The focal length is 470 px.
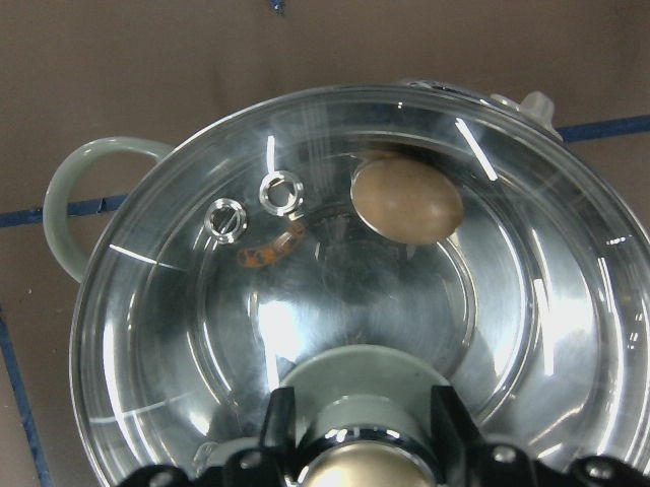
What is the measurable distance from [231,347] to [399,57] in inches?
8.07

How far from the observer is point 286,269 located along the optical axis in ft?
0.934

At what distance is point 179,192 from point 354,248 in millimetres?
120

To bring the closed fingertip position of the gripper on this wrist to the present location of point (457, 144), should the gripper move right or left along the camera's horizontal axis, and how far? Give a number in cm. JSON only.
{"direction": "right", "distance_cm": 4.0}

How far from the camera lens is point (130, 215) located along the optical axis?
0.640 feet

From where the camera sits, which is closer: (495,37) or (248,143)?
(248,143)

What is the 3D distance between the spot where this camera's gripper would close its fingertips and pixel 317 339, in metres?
0.137

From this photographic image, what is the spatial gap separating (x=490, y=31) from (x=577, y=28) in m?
0.051

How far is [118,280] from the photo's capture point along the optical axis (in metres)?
0.198

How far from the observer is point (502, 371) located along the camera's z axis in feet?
0.888

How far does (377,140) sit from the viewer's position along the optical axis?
200mm

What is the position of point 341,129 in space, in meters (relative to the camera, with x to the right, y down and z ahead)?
(0.006, -0.047, 0.194)

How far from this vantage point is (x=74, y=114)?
31.5cm

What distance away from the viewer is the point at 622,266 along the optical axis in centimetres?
18.6

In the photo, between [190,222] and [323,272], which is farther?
[323,272]

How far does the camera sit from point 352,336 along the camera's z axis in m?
0.295

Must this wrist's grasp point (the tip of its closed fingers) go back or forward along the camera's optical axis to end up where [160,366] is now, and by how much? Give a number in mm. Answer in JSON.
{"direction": "forward", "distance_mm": 63}

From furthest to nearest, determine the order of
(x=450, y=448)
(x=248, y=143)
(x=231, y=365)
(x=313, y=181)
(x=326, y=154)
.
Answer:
(x=231, y=365), (x=313, y=181), (x=326, y=154), (x=248, y=143), (x=450, y=448)

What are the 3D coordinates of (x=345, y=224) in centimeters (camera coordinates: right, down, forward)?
(1.1, -1.1, 27.7)

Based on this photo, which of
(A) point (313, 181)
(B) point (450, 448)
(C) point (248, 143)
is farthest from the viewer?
(A) point (313, 181)

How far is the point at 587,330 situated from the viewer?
21.3 centimetres

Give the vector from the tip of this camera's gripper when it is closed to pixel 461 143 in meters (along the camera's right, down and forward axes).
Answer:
(0.042, -0.097, 0.027)

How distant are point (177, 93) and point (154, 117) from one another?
22 mm

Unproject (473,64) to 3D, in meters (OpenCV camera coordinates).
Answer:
(0.089, -0.109, 0.288)

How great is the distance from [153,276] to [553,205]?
0.171 meters

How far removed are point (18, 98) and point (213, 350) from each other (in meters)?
0.220

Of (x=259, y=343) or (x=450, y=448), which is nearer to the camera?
(x=450, y=448)
